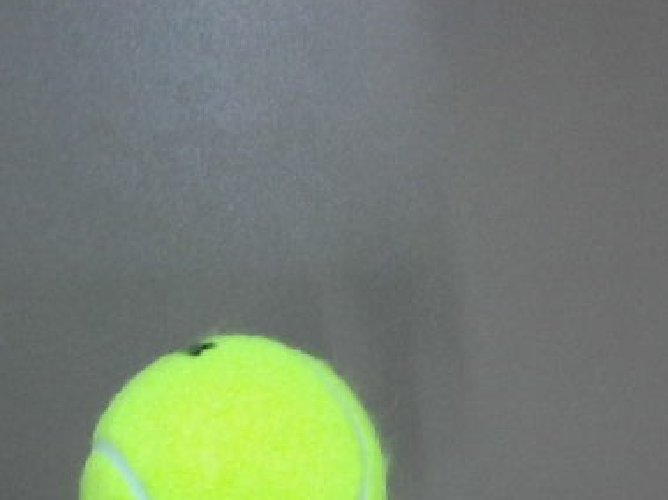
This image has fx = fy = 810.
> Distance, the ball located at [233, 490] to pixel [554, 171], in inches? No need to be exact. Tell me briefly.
approx 6 inches
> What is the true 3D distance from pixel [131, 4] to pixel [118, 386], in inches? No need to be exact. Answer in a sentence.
The distance is about 4 inches.
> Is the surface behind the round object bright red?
No, the surface is grey.
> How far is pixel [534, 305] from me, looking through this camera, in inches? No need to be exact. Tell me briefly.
Approximately 9 inches.
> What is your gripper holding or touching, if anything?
Nothing that can be seen.
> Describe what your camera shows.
A bright yellow-green tennis ball with pale curved seams and a small dark mark sits at the bottom of the view, cut off by the edge, against a plain grey surface.
